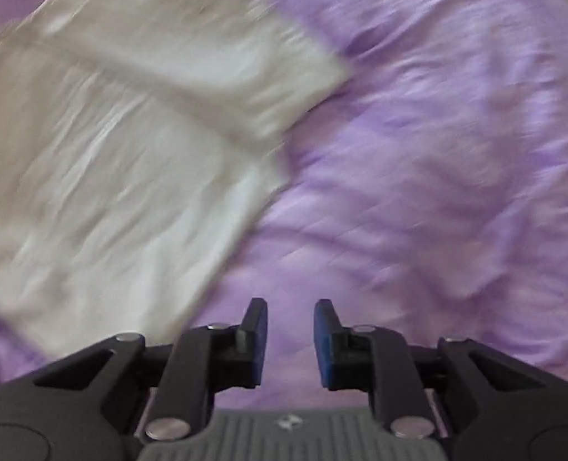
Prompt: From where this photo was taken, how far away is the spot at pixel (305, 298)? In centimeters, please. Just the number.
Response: 36.8

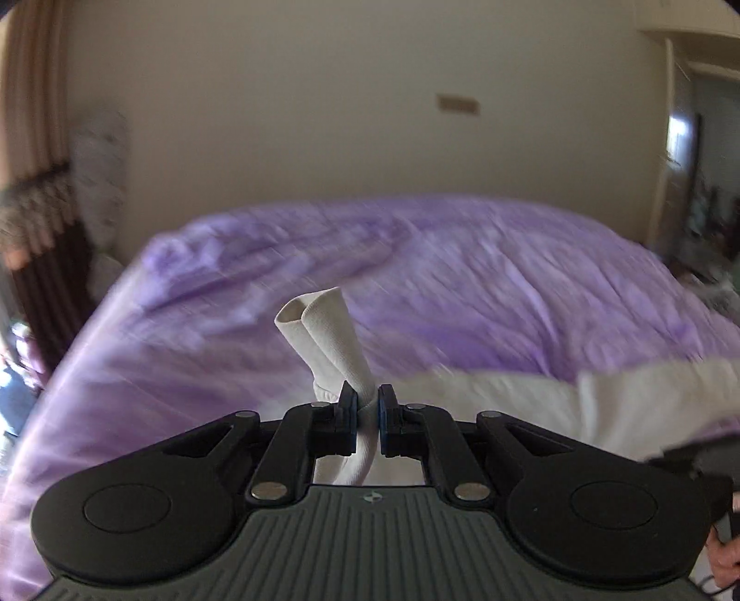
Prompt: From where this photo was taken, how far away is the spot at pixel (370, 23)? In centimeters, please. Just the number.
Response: 133.0

